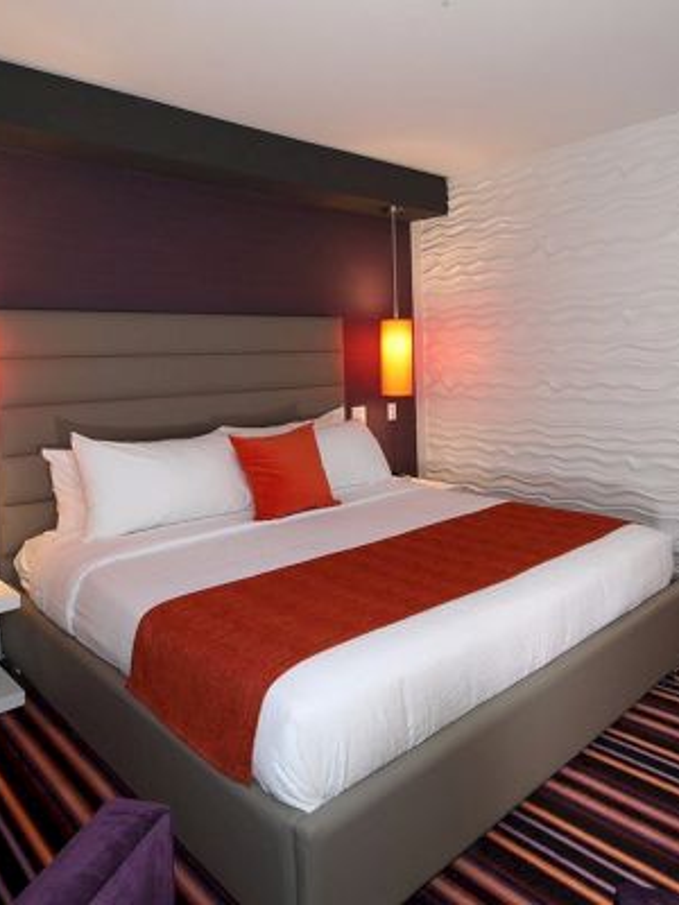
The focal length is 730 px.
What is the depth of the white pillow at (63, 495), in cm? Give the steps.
Edge pixels: (58, 448), (74, 533)
Real size: about 36.3 cm
Apparent size = sqrt((74 - 58)^2 + (533 - 448)^2) = 86 px
Distance from the camera = focal length * real size / apparent size = 730 * 36.3 / 86 = 308.1 cm
